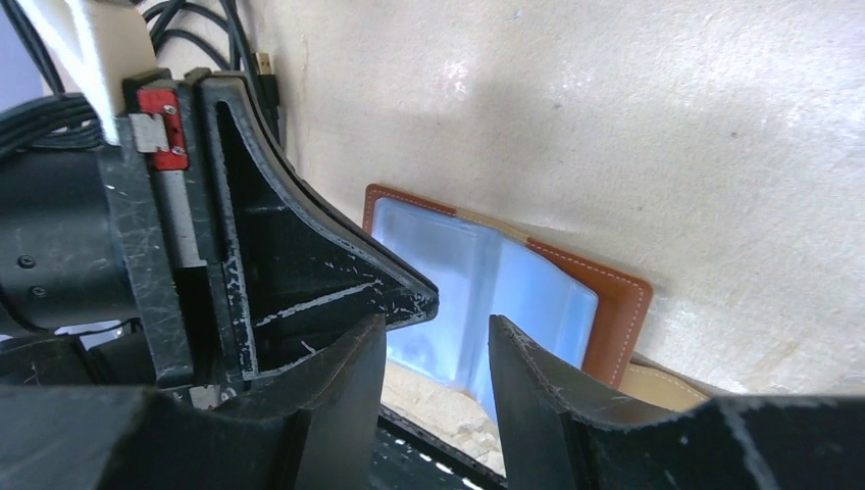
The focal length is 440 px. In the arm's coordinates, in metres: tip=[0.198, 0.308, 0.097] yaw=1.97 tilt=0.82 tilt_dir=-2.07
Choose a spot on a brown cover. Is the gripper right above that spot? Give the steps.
Brown cover: at (622, 291)
Spot straight below the gripper: (521, 281)
Error right in the image ≈ 0.044 m
Error up in the image ≈ 0.000 m
Image right, in the arm's axes = (cos(yaw), sin(yaw)) = (cos(1.97), sin(1.97)) = (-0.389, 0.921)
Image up, in the arm's axes = (-sin(yaw), cos(yaw)) = (-0.921, -0.389)
Move = error right × image right + error up × image up = 0.044 × (-0.389, 0.921) + 0.000 × (-0.921, -0.389) = (-0.017, 0.041) m
Goal = tip + move = (0.198, 0.308) + (-0.017, 0.041) = (0.181, 0.349) m
Length of the move = √((-0.017)² + 0.041²) = 0.044 m
Lined up (within 0.02 m)? 0.044 ≥ 0.02, so no
